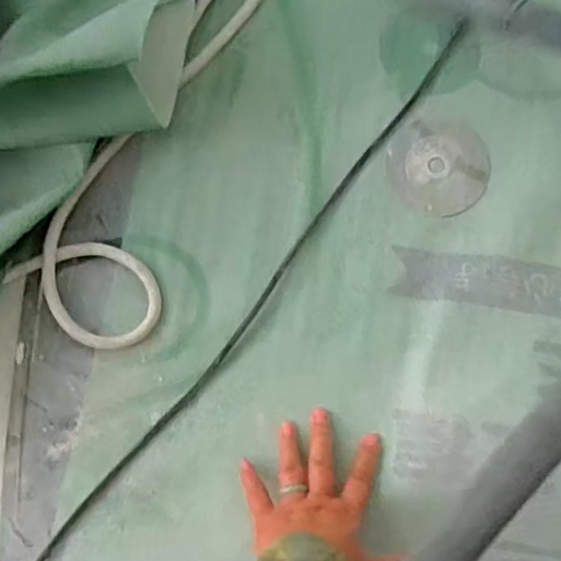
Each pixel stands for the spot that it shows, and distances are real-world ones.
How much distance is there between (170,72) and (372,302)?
0.29 meters

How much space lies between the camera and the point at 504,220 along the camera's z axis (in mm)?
607

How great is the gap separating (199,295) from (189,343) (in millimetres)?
46

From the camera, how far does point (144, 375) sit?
58.4cm

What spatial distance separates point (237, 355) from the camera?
0.59m

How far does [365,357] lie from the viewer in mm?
588

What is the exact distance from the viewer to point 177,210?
61.4 centimetres

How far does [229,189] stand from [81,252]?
0.503ft

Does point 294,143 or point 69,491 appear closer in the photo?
point 69,491

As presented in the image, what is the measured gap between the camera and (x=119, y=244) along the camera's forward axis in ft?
1.98

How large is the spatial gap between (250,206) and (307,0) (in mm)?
226

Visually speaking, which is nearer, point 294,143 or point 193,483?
point 193,483

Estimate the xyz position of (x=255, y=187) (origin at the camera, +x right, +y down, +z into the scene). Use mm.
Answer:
(-25, -91, 619)

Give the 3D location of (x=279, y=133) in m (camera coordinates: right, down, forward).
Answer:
(-0.001, -0.145, 0.631)

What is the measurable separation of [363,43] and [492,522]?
0.47 m

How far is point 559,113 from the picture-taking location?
63.4 centimetres

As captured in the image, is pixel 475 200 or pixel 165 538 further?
pixel 475 200

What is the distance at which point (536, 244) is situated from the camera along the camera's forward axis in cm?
61.2

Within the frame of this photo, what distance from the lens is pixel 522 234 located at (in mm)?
605

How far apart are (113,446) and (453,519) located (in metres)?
0.31

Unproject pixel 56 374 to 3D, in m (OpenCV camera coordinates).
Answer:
(-0.210, 0.088, 0.587)
